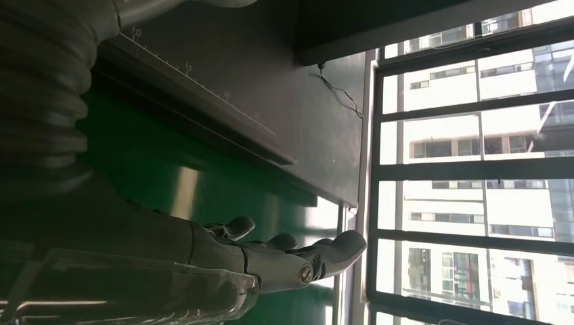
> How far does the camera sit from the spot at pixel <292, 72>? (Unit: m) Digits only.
0.325
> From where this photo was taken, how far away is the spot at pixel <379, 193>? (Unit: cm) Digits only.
154.7
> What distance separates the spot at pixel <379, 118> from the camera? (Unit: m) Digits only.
1.592
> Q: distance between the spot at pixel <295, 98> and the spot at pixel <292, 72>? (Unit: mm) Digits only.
28
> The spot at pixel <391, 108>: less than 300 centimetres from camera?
Yes.
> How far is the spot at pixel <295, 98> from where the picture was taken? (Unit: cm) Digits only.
33.0
